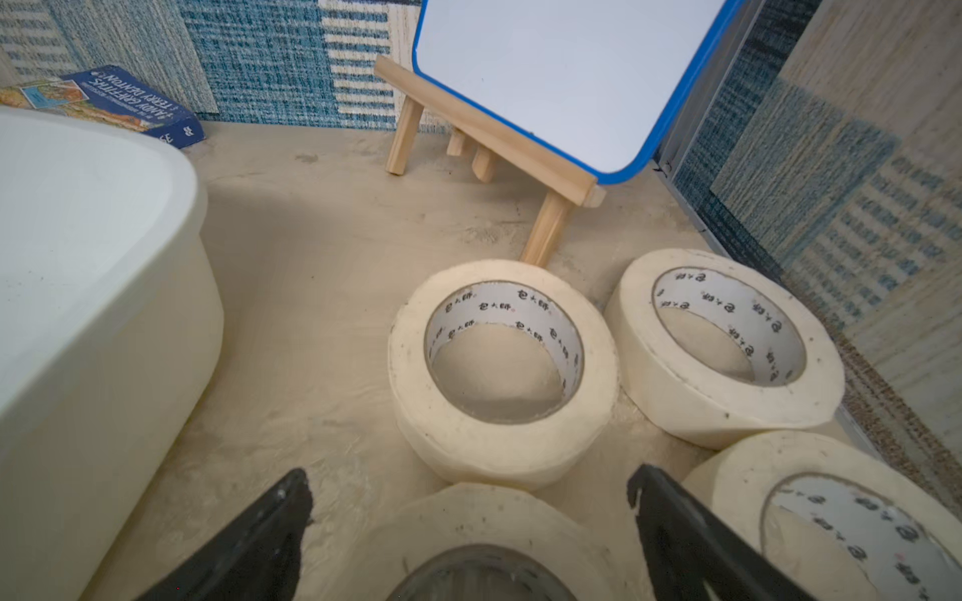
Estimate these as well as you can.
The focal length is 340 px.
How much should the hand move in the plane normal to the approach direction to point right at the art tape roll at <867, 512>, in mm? Right: 164 mm; down: 51 mm
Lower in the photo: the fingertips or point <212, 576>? Point <212, 576>
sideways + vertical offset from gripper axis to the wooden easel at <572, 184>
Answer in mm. Right: 48 mm; up: 59 mm
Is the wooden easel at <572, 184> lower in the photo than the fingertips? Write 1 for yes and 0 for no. 0
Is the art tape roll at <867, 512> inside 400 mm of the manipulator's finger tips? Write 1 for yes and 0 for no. 1
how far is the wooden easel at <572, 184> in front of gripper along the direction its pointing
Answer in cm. 11.8 cm
